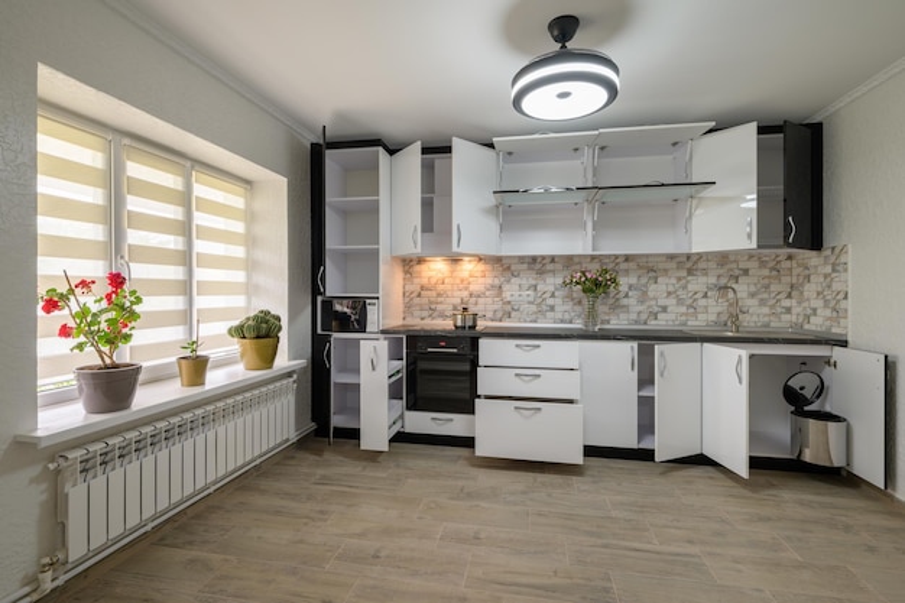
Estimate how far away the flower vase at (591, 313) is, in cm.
317.8
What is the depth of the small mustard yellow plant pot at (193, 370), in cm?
214.1
